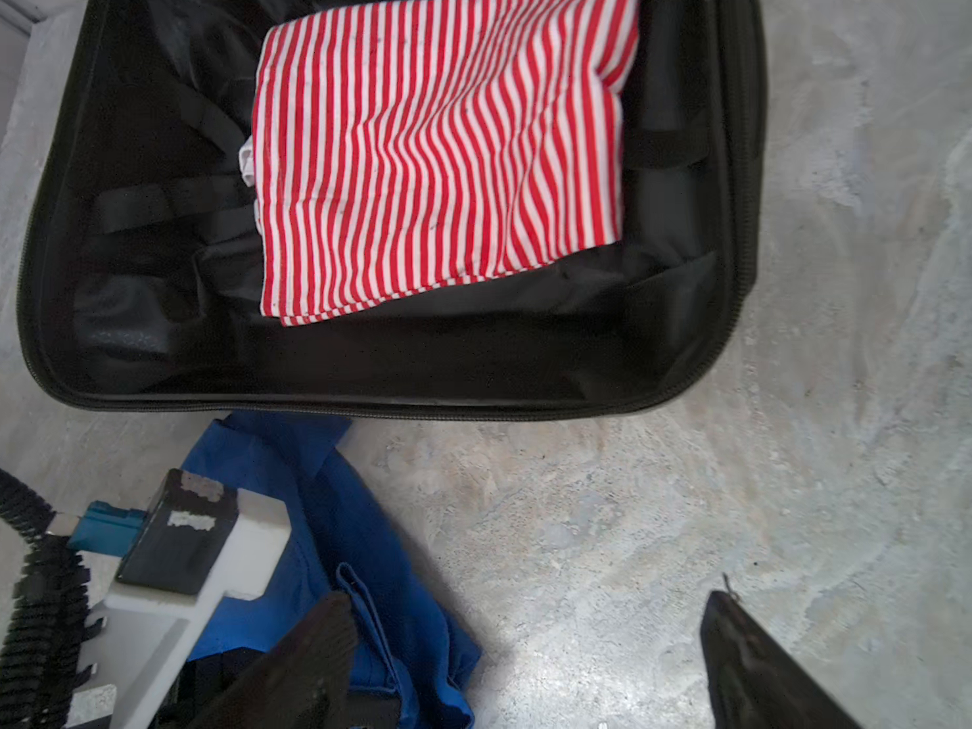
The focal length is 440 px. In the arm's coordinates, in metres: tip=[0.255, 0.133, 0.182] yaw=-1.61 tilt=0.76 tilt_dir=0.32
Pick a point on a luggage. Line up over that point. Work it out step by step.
Luggage: at (588, 336)
Where the gripper would land: (607, 530)
Gap right in the image ≈ -0.003 m
Gap up in the image ≈ 0.104 m
Image right, in the arm's axes = (cos(yaw), sin(yaw)) = (cos(-1.61), sin(-1.61)) = (-0.039, -0.999)
Image up, in the arm's axes = (-sin(yaw), cos(yaw)) = (0.999, -0.039)
Move = gap right × image right + gap up × image up = -0.003 × (-0.039, -0.999) + 0.104 × (0.999, -0.039) = (0.104, -0.001) m
New position = tip + move = (0.255, 0.133) + (0.104, -0.001) = (0.359, 0.132) m
Length of the move = √(0.104² + (-0.001)²) = 0.104 m
Lined up already (within 0.02 m)? 0.104 ≥ 0.02, so no
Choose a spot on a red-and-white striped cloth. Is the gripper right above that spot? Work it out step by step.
Red-and-white striped cloth: at (439, 111)
Where the gripper would land: (607, 530)
Gap right in the image ≈ -0.079 m
Gap up in the image ≈ 0.229 m
Image right, in the arm's axes = (cos(yaw), sin(yaw)) = (cos(-1.61), sin(-1.61)) = (-0.039, -0.999)
Image up, in the arm's axes = (-sin(yaw), cos(yaw)) = (0.999, -0.039)
Move = gap right × image right + gap up × image up = -0.079 × (-0.039, -0.999) + 0.229 × (0.999, -0.039) = (0.232, 0.070) m
New position = tip + move = (0.255, 0.133) + (0.232, 0.070) = (0.487, 0.203) m
Length of the move = √(0.232² + 0.070²) = 0.242 m
Lined up (within 0.02 m)? 0.242 ≥ 0.02, so no
